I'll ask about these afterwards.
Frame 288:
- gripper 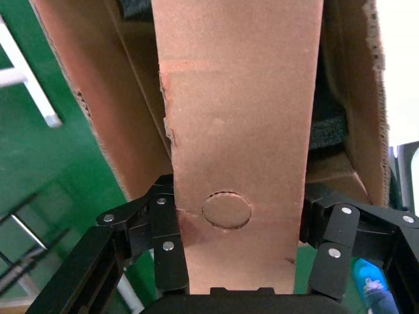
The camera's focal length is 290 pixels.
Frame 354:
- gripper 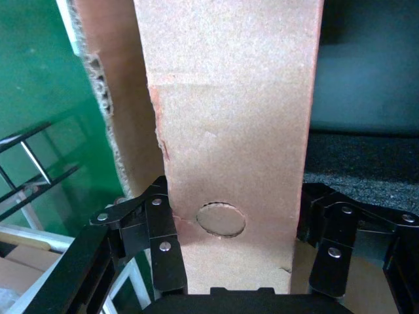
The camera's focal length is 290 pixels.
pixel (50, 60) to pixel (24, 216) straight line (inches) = 32.6
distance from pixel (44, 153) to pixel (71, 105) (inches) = 13.9
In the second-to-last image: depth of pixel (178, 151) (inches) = 4.5
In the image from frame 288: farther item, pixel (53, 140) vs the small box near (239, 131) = pixel (53, 140)
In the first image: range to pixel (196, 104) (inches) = 4.2
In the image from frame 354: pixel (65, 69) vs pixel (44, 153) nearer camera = pixel (65, 69)
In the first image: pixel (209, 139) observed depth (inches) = 4.4
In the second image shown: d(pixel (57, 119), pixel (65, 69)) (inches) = 9.9
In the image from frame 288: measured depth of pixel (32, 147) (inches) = 50.6
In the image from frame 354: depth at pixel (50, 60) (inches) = 43.8
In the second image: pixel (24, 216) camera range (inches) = 56.4
